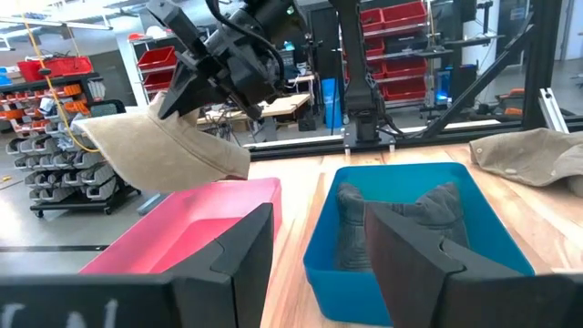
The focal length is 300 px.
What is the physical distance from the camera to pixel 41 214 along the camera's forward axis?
3204mm

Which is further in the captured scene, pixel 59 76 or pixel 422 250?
pixel 59 76

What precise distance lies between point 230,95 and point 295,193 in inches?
11.13

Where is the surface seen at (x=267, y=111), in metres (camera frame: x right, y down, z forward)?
(-0.194, -0.401, 2.144)

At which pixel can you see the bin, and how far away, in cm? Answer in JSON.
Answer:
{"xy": [191, 232], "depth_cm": 50.5}

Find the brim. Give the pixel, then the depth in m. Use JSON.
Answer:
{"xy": [155, 146], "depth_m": 0.350}

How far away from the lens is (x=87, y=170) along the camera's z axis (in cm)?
280.7

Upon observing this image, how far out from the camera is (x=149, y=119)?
35.2 cm

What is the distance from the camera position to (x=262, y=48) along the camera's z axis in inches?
13.84

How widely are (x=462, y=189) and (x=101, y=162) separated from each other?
10.690 ft

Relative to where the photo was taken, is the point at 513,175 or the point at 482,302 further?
the point at 513,175

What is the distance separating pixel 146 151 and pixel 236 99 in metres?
0.123

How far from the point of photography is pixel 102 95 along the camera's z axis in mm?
2874

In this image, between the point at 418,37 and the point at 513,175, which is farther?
the point at 418,37

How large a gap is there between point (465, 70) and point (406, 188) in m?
3.694

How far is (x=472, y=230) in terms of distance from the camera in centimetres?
37.2

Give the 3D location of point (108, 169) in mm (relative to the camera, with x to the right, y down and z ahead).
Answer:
(-1855, 22, 2932)

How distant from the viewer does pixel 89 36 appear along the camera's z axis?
4.283 m

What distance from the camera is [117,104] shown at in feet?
8.283
